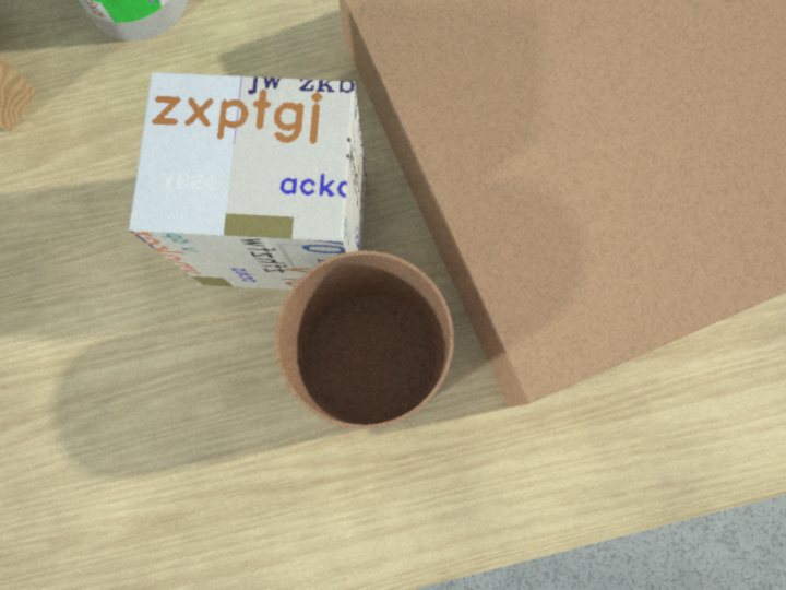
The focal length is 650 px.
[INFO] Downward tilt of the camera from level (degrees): 78 degrees
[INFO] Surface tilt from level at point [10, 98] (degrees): 90 degrees
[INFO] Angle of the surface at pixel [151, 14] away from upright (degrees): 1 degree
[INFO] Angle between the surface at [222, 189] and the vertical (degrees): 90 degrees
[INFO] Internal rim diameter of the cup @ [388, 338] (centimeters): 5.9 cm
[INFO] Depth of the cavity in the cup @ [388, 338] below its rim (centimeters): 6.8 cm
